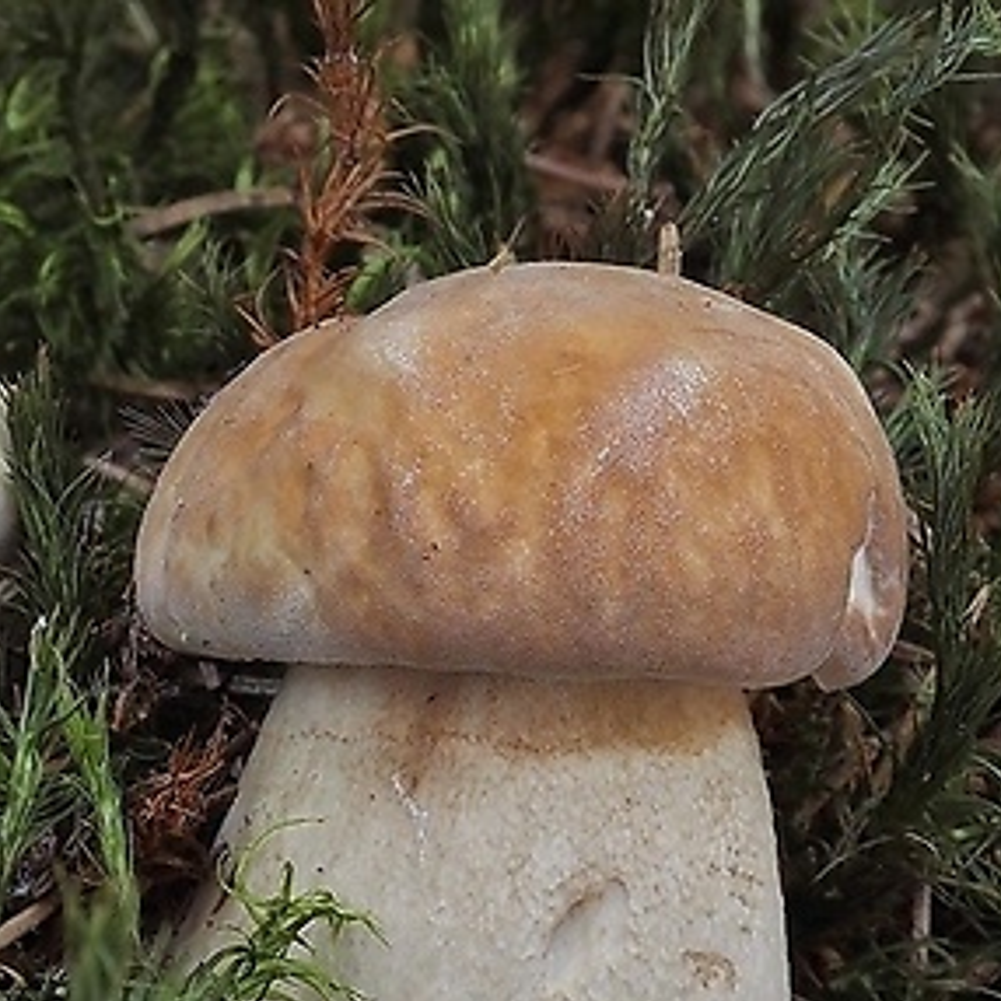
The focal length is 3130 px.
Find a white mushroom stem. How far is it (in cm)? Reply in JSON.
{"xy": [516, 918], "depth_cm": 35.5}
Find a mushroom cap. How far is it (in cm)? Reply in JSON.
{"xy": [537, 495], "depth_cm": 32.9}
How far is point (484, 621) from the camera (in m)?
0.33
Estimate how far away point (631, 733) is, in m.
0.35
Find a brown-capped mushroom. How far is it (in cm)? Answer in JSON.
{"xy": [530, 691], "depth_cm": 35.3}
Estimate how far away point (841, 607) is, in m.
0.34
